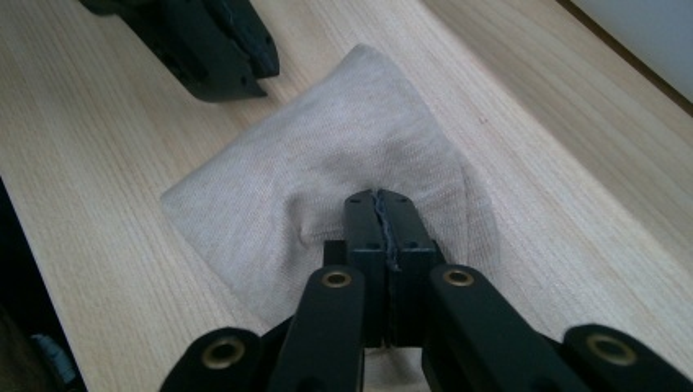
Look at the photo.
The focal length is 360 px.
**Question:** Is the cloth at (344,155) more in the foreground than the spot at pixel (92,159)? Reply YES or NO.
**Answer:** YES

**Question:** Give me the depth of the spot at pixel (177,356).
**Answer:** 11 centimetres

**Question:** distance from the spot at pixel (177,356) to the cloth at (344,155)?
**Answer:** 8 centimetres

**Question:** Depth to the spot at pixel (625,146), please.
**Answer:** 13 centimetres

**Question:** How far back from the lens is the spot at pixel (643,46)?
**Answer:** 13 centimetres

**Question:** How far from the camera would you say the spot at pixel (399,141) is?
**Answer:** 10 centimetres

